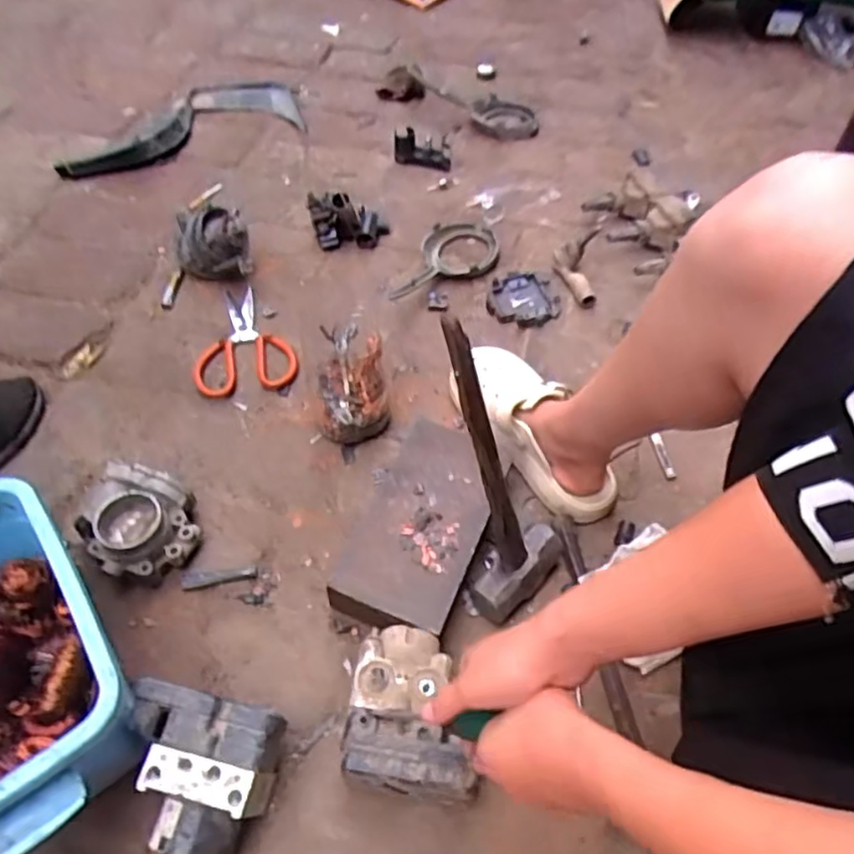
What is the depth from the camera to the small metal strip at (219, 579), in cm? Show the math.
Edges: (181, 582), (258, 571)
True size parallel to the image plane ≈ 8.2 cm
Size in pixels = sqrt((258 - 181)^2 + (582 - 571)^2) = 78 px
Focal length ≈ 670 px
Depth = focal length * true size / size in pixels = 670 * 8.2 / 78 = 70.4 cm
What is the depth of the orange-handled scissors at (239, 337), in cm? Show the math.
Edges: (228, 291), (228, 398)
True size parallel to the image plane ≈ 14.3 cm
Size in pixels = 398 - 291 = 107 px
Depth = focal length * true size / size in pixels = 670 * 14.3 / 107 = 89.5 cm
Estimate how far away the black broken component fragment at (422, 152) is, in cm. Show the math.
Edges: (393, 144), (449, 153)
True size parallel to the image plane ≈ 9.7 cm
Size in pixels = sqrt((449 - 393)^2 + (153 - 144)^2) = 57 px
Depth = focal length * true size / size in pixels = 670 * 9.7 / 57 = 114.0 cm
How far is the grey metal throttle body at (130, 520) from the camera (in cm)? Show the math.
Edges: (73, 527), (202, 528)
True size parallel to the image plane ≈ 13.7 cm
Size in pixels = sqrt((202 - 73)^2 + (528 - 527)^2) = 129 px
Depth = focal length * true size / size in pixels = 670 * 13.7 / 129 = 71.2 cm
